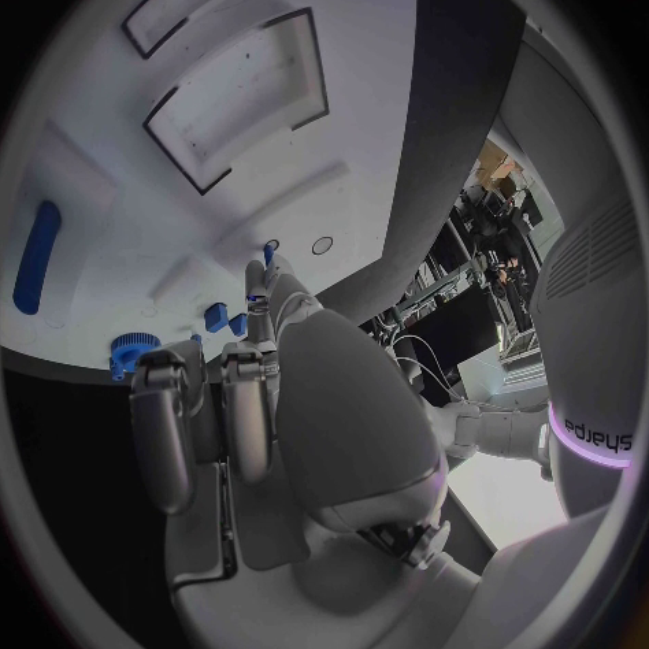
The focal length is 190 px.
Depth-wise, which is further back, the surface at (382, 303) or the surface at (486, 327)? the surface at (486, 327)
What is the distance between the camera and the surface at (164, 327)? 6.1 in
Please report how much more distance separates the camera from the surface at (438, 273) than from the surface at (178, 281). 47.2 in
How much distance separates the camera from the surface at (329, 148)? 3.7 in
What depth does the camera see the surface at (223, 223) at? 4.2 in
